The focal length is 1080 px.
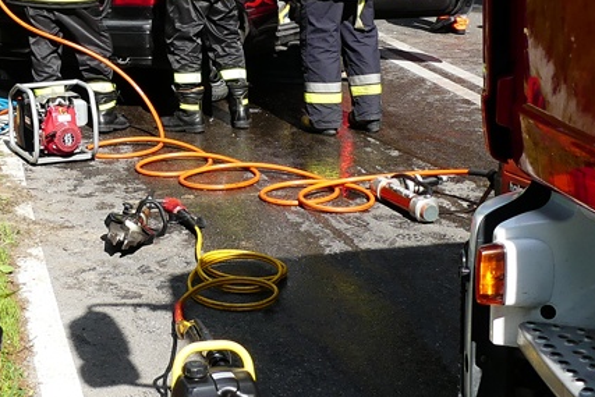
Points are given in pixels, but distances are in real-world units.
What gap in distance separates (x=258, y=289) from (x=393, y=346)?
718mm

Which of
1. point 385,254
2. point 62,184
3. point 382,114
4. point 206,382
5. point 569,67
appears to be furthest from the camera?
point 382,114

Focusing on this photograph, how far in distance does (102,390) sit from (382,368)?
1.06 meters

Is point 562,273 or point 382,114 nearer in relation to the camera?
point 562,273

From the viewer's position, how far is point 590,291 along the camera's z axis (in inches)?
104

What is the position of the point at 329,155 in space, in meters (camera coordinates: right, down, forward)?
(0.21, -0.28, 7.14)

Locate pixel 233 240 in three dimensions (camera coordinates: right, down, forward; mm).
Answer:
(-326, 212, 5541)

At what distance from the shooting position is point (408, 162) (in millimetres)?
6953

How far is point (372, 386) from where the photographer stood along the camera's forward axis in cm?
408

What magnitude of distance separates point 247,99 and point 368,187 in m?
1.95

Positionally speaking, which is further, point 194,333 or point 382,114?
point 382,114

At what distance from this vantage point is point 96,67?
25.2 ft

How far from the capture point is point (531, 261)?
2630mm

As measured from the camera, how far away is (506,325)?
8.78 feet

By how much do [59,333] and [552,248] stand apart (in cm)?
238

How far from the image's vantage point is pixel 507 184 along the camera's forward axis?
3.08 m

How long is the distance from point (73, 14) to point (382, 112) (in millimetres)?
2398

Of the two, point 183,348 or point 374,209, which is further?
point 374,209

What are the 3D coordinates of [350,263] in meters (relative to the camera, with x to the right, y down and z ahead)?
(0.25, 0.31, 5.28)

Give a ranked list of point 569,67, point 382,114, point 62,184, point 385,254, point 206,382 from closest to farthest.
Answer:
point 569,67, point 206,382, point 385,254, point 62,184, point 382,114

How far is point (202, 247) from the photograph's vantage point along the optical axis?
5397 mm

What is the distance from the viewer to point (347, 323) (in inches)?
181

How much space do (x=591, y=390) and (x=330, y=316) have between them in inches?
93.1
